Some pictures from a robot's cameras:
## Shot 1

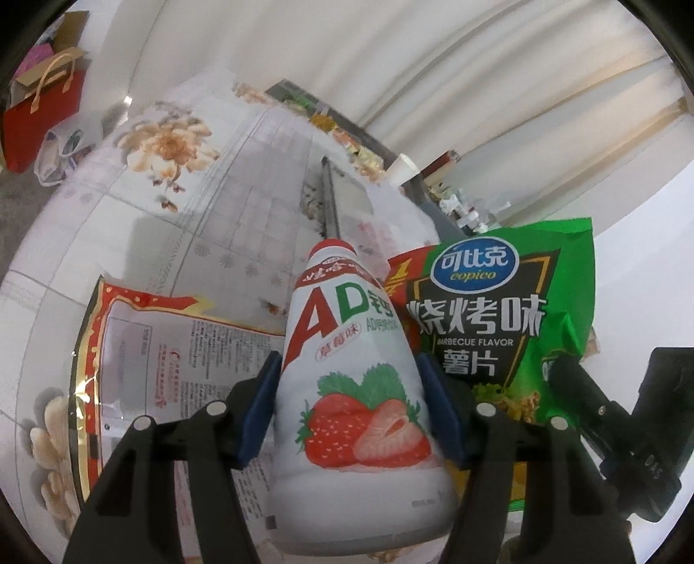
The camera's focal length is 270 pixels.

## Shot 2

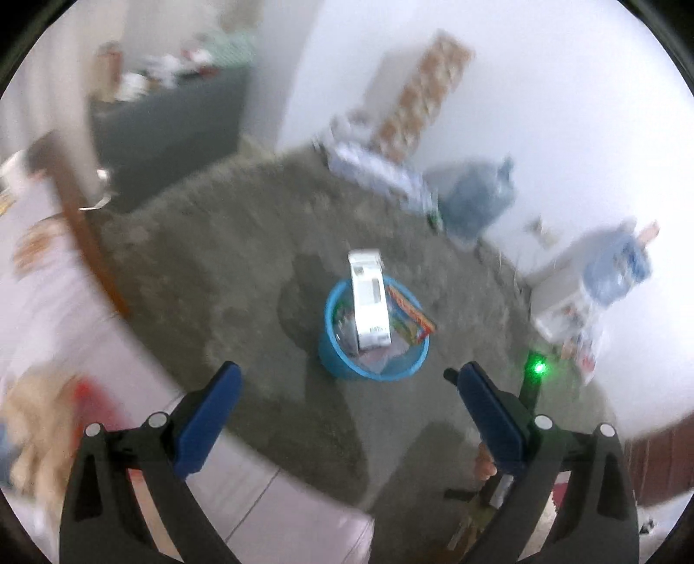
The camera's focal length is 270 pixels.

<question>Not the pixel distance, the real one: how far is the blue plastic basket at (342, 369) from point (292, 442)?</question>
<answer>23.1 cm</answer>
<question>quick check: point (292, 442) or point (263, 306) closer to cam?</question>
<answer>point (292, 442)</answer>
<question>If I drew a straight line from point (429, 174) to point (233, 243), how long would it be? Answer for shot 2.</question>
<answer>102.2 cm</answer>
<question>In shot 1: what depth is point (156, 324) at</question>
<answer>14.4 cm</answer>
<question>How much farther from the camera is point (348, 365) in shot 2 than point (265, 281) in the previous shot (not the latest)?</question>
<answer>28.1 cm</answer>
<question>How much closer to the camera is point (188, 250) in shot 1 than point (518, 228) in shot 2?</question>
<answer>95.8 cm</answer>
